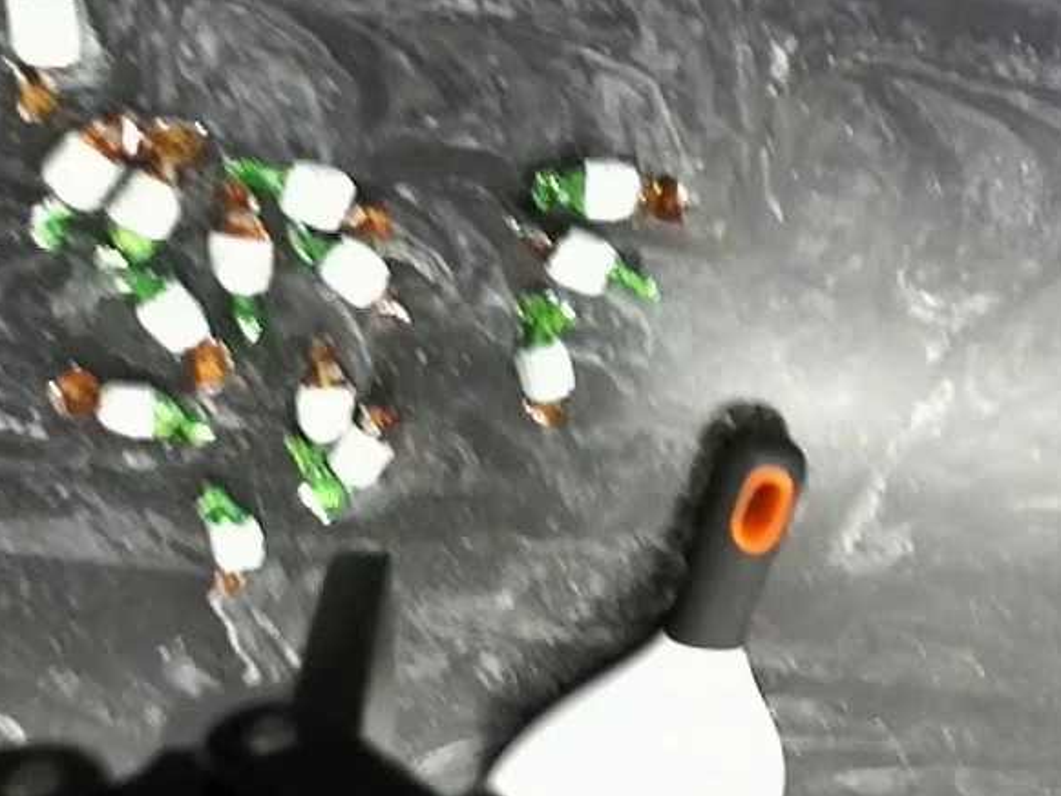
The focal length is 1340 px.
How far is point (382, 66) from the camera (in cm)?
45.4
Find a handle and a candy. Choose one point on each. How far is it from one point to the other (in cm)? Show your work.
Handle: pixel (758, 470), depth ≈ 54.0 cm
Candy: pixel (598, 190), depth ≈ 47.8 cm
Gap in the image plane ≈ 12.2 cm
Depth gap = 54.0 − 47.8 = 6.2 cm
Straight-line distance = √(gap in the image plane² + depth gap²) = √(12.2² + 6.2²) = 13.7 cm
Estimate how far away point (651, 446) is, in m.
0.556
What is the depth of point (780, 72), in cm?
47.2
